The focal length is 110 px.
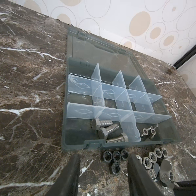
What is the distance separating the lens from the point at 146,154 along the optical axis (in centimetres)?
27.4

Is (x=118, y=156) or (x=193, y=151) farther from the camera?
(x=193, y=151)

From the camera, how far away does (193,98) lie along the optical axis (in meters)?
0.56

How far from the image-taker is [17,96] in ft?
0.75

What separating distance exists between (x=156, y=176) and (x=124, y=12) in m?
0.57

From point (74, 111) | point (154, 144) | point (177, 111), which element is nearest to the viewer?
point (74, 111)

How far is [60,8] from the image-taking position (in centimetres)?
43.8

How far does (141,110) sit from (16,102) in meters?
0.30

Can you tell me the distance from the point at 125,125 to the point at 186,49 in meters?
0.74

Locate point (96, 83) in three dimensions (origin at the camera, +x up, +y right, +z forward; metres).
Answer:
(0.032, -0.003, 0.258)

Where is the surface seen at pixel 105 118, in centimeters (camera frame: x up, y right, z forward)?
(-4.4, 1.8, 26.1)

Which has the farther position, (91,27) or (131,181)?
(91,27)

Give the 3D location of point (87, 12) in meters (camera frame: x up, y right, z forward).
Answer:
(0.334, -0.043, 0.463)

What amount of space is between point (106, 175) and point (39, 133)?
0.484 ft

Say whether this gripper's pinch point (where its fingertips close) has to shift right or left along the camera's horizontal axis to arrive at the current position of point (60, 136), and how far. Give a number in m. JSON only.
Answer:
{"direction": "left", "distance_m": 0.078}

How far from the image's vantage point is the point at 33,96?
0.787 ft

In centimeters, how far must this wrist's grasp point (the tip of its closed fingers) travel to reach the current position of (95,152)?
14.7

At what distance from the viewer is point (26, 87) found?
0.806 feet

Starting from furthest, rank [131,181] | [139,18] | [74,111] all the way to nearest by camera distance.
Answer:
[139,18] > [74,111] > [131,181]

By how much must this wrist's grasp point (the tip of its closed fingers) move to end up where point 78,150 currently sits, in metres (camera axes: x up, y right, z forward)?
(-0.046, -0.041, 0.125)

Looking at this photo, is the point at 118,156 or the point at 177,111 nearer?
the point at 118,156

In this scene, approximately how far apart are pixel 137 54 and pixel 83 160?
541 millimetres

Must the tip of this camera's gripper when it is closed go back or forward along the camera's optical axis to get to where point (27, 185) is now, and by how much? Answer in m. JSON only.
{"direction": "forward", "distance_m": 0.074}

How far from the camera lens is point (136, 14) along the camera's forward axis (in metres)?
0.49

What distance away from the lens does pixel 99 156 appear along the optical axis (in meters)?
0.23

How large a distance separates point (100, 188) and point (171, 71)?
27.60 inches

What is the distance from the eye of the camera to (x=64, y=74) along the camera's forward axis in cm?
30.3
